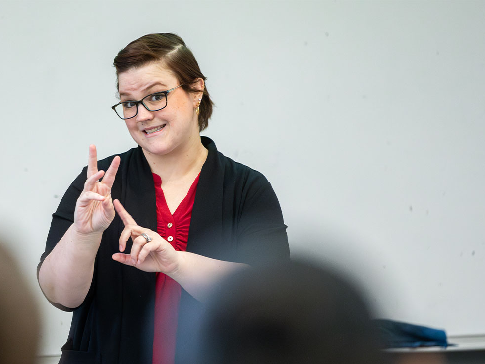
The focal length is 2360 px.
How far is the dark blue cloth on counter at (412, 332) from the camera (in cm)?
552.1
